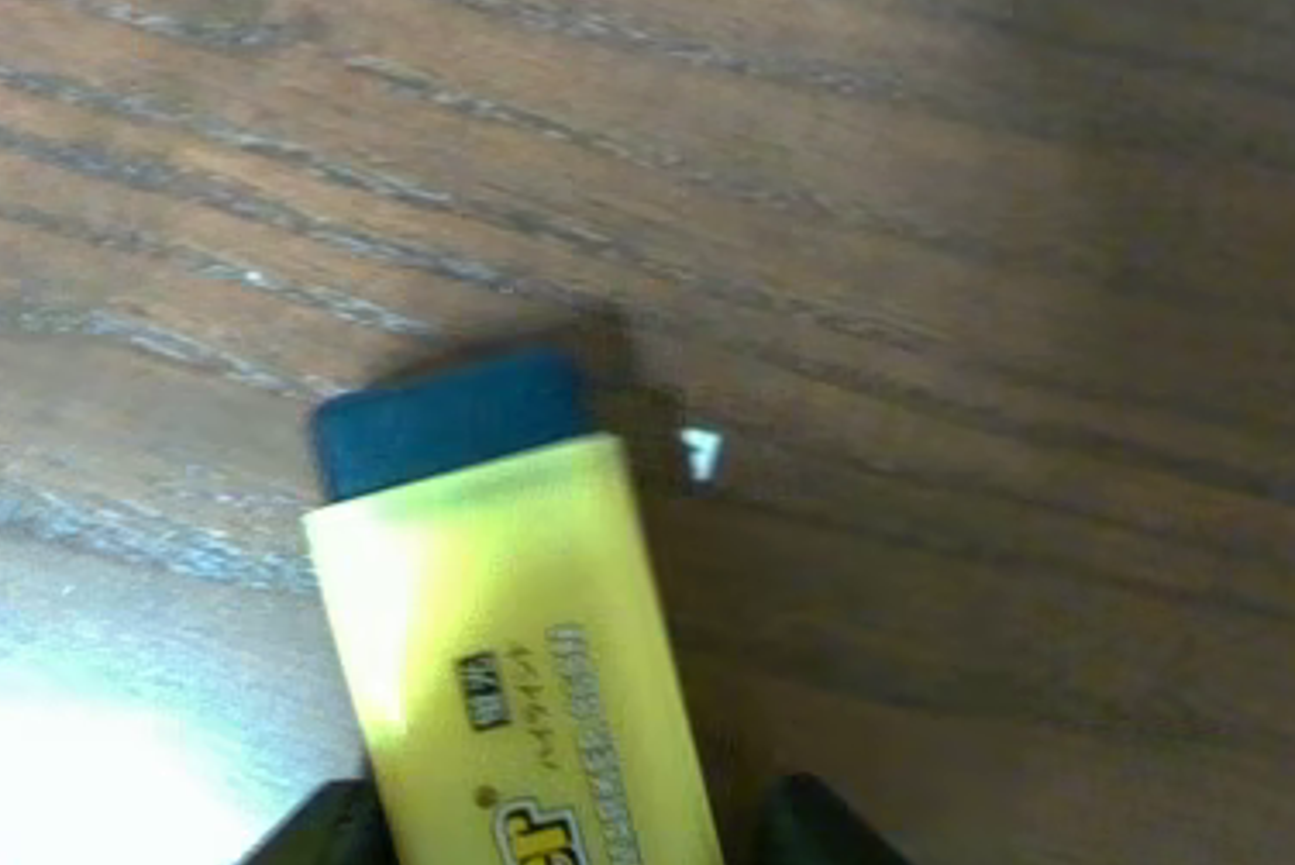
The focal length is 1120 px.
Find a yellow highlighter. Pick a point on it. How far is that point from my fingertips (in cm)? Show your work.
Where the fingertips would meet: at (559, 864), depth ≈ 9.5 cm
Yellow highlighter: at (477, 532), depth ≈ 8.3 cm
Ahead = object depth - fingertip depth = 8.3 - 9.5 = -1.2 cm
Right of the fingertips ≈ -0.6 cm
Down from the fingertips ≈ -2.9 cm
Distance = √(ahead² + right² + down²) = √((-1.2)² + (-0.6)² + (-2.9)²) = 3.2 cm
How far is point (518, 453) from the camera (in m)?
0.084
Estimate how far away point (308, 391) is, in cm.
10.0
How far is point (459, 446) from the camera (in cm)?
8.5
